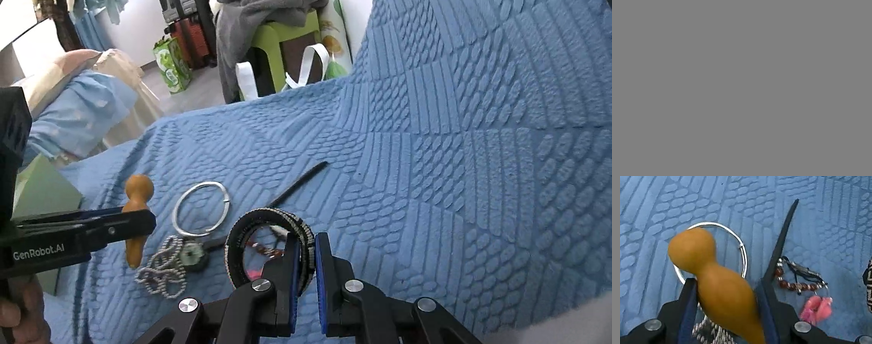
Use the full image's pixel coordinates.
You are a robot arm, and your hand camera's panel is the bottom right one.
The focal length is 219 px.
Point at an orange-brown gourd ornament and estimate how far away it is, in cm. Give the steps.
Pixel: (715, 283)
Endpoints: (701, 308), (742, 278)
Size in the image = √((742 - 701)² + (308 - 278)²) = 51 px
True size ≈ 2.7 cm
Distance = focal length × true size / size in the image = 219 × 2.7 / 51 = 11.6 cm
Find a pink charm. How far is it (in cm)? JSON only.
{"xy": [817, 309], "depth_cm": 17.9}
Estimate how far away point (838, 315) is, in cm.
20.4
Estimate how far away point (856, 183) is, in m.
0.25
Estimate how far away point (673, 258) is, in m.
0.11
